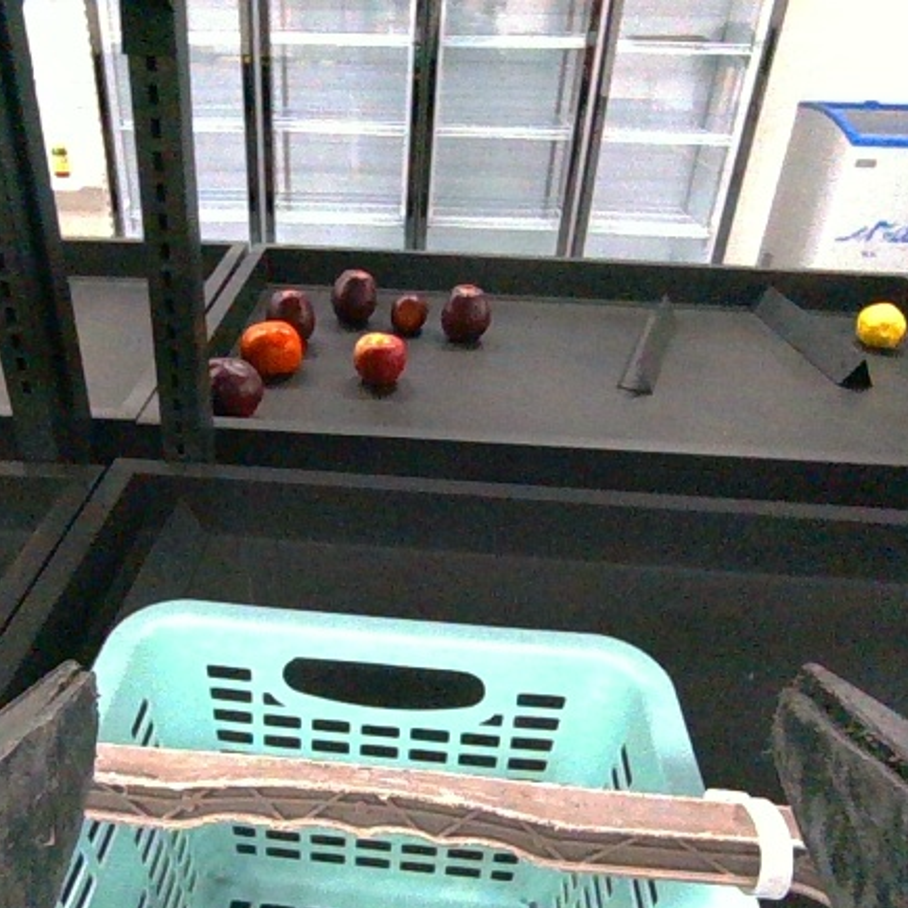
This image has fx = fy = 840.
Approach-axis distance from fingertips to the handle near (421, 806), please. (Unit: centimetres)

In the pointing direction, the distance still to close between the jaws and the handle near (421, 806) is 6.9 centimetres.

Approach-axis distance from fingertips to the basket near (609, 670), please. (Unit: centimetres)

In the pointing direction, the distance still to close between the jaws and the basket near (609, 670) is 24.7 centimetres.

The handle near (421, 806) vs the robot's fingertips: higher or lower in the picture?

The handle near (421, 806) is lower in the picture.

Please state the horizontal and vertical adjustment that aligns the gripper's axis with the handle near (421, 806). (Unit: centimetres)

To center the handle near (421, 806) on the tool axis, the gripper moves 0.8 centimetres right and 10.2 centimetres down.

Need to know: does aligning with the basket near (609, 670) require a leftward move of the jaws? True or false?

false

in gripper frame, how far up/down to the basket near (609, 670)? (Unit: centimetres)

The gripper's vertical error to the basket near (609, 670), expressed in its own frame, is 21.1 centimetres down.

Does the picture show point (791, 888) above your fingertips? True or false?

False.

